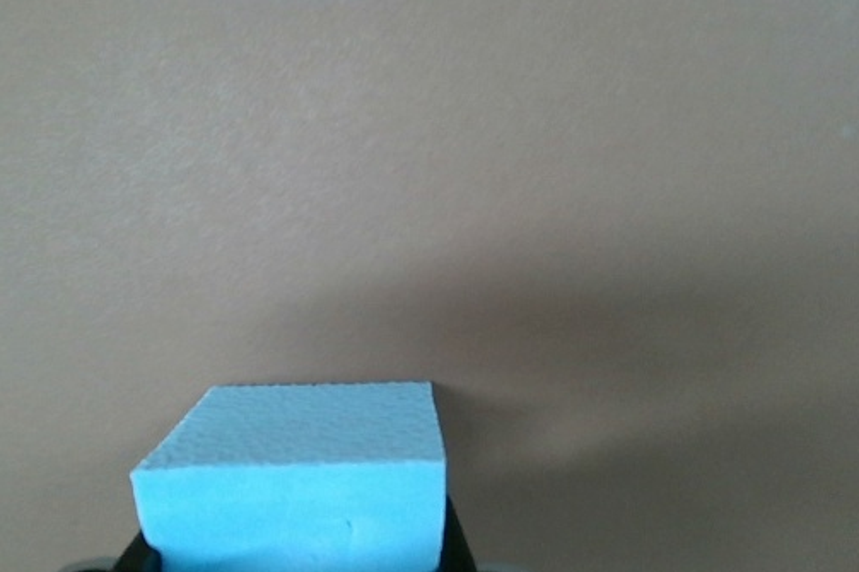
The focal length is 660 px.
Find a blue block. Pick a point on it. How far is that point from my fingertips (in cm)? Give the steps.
Where the fingertips would meet: pixel (312, 526), depth ≈ 16.4 cm
Blue block: pixel (292, 501), depth ≈ 12.5 cm
Forward = object depth - fingertip depth = 12.5 - 16.4 = -3.9 cm
Right of the fingertips ≈ -0.1 cm
Down from the fingertips ≈ -1.9 cm
Distance = √(forward² + right² + down²) = √((-3.9)² + (-0.1)² + (-1.9)²) = 4.3 cm
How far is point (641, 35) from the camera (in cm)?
16.5
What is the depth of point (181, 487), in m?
0.125
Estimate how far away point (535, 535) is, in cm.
17.7
